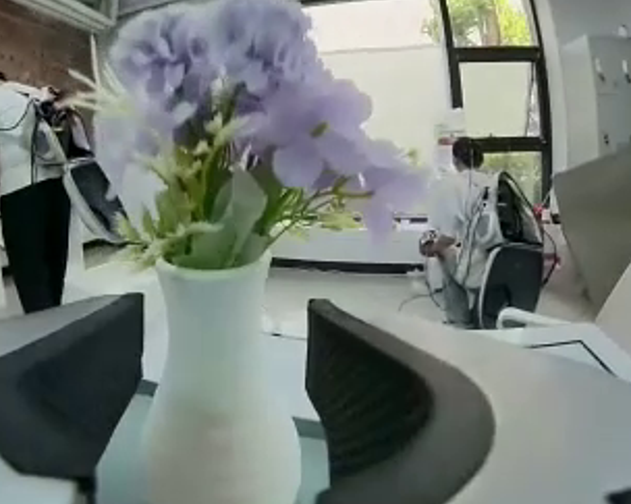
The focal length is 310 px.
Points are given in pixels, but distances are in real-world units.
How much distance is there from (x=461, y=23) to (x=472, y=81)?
0.547 metres

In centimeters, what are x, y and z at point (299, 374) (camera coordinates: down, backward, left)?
(14.5, -38.5, 1.5)

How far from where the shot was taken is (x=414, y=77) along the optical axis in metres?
2.548

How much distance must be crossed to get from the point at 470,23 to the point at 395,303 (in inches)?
98.38

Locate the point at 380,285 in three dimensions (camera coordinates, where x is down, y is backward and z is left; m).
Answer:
(0.266, -2.603, -0.512)

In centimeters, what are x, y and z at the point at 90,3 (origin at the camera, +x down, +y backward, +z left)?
(-257.0, -204.4, 233.4)

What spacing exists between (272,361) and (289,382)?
0.040 metres

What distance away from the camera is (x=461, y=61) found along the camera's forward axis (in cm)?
247.3

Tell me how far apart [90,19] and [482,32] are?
3859mm

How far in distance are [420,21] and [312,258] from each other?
2377 mm

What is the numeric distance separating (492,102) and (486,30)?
0.671 m

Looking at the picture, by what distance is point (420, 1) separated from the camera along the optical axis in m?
2.315

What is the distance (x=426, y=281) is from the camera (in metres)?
2.562

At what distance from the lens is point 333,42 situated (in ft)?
8.204

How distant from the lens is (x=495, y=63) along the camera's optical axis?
245.9 centimetres

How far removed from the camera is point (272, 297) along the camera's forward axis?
8.016 ft

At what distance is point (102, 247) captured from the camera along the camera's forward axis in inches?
113.62

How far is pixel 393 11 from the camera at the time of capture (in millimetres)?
2369
